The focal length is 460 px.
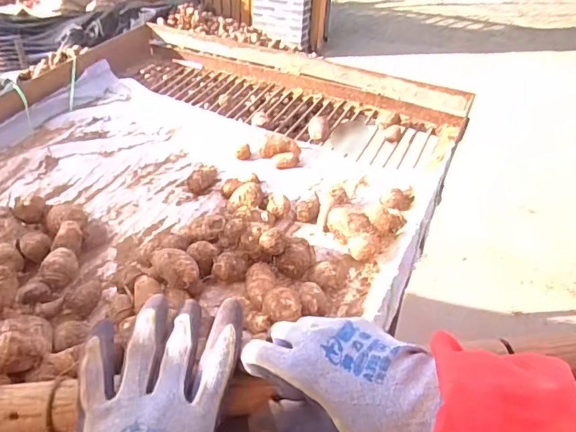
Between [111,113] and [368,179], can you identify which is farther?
[111,113]

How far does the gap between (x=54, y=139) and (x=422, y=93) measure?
747mm

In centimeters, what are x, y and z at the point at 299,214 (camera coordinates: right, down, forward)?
(1.7, -0.3, 70.0)

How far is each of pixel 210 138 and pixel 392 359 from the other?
66.8 centimetres

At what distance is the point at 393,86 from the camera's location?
96.0cm

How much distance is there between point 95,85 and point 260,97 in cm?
38.1

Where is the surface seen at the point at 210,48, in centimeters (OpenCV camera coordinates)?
(-18.6, -40.2, 107.8)

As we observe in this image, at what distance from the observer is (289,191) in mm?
764

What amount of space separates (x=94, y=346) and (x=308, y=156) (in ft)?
1.968

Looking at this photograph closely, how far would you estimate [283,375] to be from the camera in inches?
11.13

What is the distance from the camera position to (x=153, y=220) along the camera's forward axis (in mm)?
710

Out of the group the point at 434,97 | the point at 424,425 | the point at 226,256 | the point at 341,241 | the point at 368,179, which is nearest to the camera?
the point at 424,425

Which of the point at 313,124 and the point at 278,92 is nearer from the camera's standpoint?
the point at 313,124

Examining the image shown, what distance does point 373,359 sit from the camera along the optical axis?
11.13 inches

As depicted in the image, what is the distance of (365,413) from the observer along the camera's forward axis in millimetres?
266

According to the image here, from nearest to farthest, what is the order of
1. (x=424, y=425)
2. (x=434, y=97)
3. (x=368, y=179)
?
(x=424, y=425)
(x=368, y=179)
(x=434, y=97)

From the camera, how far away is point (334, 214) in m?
0.674

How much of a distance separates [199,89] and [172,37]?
0.155m

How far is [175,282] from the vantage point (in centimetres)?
56.7

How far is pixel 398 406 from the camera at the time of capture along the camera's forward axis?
264 mm

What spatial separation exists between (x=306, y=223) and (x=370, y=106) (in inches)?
16.14

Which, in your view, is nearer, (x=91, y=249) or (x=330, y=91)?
(x=91, y=249)

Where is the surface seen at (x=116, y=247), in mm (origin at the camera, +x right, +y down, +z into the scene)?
(-256, 47, 673)
